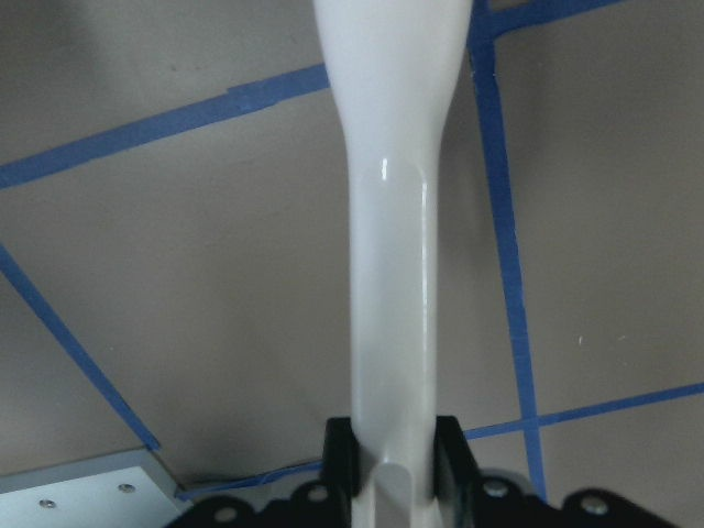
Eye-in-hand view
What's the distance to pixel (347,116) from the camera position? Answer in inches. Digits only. 5.2
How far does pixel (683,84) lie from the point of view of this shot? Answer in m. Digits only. 0.212
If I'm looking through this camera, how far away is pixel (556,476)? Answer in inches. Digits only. 14.3
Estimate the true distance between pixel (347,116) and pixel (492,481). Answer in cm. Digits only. 9.6
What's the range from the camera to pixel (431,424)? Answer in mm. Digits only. 140
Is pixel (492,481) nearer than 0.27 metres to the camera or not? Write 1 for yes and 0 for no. 1
